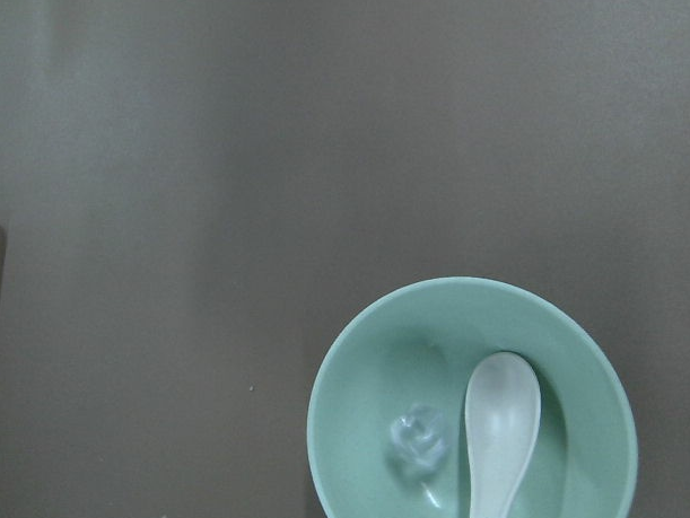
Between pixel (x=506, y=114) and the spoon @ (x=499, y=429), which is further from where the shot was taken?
Pixel (x=506, y=114)

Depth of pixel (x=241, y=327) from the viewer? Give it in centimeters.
31.9 cm

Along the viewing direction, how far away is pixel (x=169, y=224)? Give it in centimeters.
35.0 cm

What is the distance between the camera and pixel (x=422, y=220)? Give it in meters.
0.299 m

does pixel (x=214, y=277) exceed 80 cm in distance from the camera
No

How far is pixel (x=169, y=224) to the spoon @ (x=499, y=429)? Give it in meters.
0.240 m

